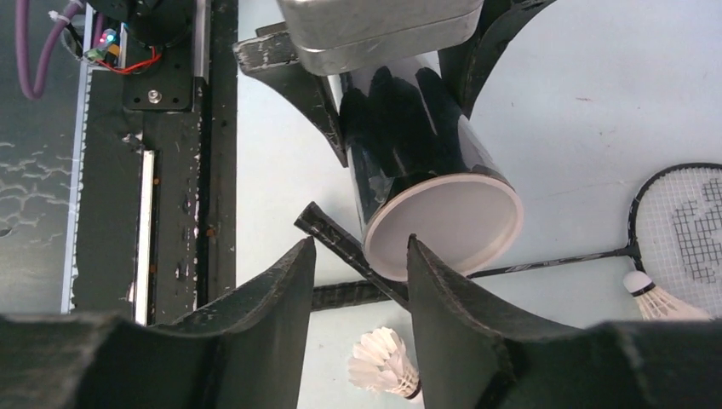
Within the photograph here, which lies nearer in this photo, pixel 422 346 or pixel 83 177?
pixel 422 346

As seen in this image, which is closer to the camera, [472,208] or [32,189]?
[472,208]

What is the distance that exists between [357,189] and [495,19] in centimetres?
8.7

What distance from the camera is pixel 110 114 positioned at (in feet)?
1.294

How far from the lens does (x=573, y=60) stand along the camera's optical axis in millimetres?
479

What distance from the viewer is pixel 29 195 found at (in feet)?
1.223

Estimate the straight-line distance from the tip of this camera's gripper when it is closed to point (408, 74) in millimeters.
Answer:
97

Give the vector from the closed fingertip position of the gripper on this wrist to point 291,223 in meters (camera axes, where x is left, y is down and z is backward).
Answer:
(0.078, 0.004, -0.254)

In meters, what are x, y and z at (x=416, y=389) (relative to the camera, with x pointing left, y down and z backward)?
(-0.055, 0.194, -0.383)

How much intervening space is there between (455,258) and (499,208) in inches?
1.26

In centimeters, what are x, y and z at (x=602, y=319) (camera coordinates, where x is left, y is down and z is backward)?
(-28.0, 13.4, -42.7)

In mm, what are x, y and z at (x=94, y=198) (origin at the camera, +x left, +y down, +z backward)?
(281, -7, -380)

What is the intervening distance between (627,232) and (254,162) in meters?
0.456

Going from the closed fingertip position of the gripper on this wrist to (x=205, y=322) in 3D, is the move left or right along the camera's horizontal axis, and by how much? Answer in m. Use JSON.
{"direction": "left", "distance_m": 0.028}

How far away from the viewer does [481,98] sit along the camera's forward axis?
45.5 cm

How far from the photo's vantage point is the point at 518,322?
0.232 ft

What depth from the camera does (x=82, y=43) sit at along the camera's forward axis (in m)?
0.406

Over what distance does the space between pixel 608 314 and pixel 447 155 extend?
0.414m

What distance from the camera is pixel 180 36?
1.329ft

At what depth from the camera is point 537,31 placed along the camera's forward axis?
47.9 cm

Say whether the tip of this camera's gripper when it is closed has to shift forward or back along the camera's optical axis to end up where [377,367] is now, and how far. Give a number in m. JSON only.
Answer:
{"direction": "forward", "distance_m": 0.235}

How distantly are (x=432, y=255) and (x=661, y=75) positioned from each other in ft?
1.846

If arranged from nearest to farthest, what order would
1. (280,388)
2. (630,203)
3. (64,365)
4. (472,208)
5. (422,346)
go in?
1. (64,365)
2. (280,388)
3. (422,346)
4. (472,208)
5. (630,203)

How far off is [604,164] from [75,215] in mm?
611

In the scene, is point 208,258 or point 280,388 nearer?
point 280,388

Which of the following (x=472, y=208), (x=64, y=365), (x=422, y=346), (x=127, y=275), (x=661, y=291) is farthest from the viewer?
(x=661, y=291)

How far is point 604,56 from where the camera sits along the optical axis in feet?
1.593
